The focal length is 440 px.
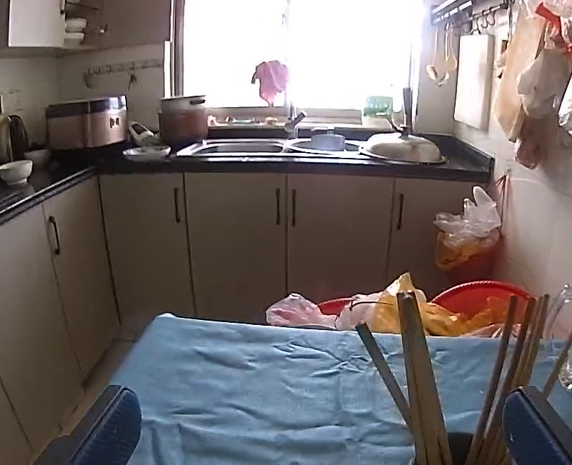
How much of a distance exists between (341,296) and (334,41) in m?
1.202

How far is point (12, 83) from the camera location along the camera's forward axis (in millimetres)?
1654

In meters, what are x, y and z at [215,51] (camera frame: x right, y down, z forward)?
(-0.361, -0.896, 2.038)

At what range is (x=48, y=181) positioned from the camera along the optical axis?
1331 millimetres

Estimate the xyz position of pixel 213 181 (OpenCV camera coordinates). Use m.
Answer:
(-0.257, -0.183, 1.546)

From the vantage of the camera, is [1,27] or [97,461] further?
[1,27]

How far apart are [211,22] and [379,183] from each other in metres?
1.231

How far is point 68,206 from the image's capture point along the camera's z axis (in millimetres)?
1385

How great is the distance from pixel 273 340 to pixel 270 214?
97.4cm

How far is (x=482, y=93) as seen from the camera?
1.452m

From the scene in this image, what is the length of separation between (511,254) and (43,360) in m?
1.514

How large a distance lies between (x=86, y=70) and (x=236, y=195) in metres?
1.189

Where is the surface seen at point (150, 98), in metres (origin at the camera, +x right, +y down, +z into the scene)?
(-0.668, -0.659, 2.014)

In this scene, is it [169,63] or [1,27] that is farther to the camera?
[169,63]

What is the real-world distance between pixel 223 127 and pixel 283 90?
0.374 meters

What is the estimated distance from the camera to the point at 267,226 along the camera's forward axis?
1580 millimetres

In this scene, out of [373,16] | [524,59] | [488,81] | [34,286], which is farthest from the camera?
[373,16]

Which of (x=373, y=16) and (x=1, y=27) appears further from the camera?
(x=373, y=16)

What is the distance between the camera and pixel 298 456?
41.1 centimetres

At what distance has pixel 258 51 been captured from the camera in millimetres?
2018

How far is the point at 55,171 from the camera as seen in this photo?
145.6cm

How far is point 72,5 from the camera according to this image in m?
1.688

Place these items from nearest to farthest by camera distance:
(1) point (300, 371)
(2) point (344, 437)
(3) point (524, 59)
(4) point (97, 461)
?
(4) point (97, 461) < (2) point (344, 437) < (1) point (300, 371) < (3) point (524, 59)
